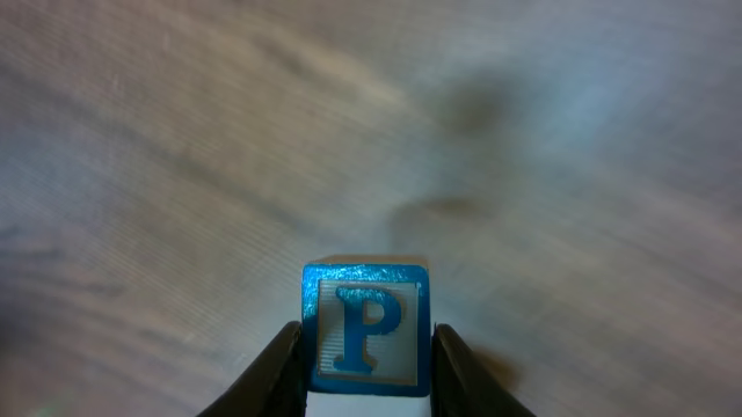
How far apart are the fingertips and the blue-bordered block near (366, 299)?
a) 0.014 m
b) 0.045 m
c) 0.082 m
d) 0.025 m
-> a
